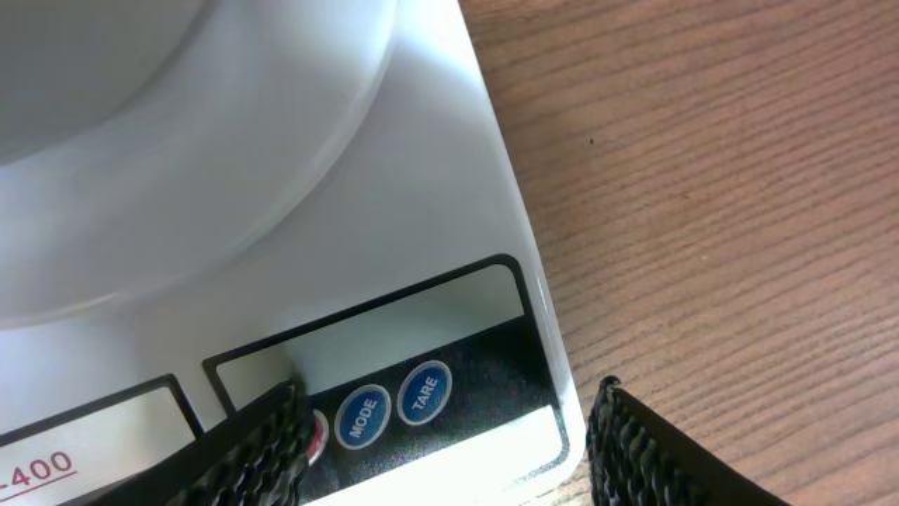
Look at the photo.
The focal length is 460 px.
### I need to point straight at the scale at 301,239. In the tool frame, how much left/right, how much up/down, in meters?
0.029 meters to the left, 0.035 meters up

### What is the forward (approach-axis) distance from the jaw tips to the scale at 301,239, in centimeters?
1.1 centimeters

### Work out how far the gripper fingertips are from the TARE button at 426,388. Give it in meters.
0.008 meters

